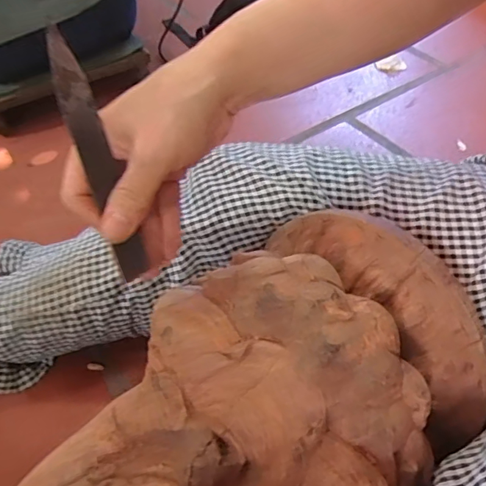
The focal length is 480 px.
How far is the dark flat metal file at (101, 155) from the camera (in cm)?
28.2
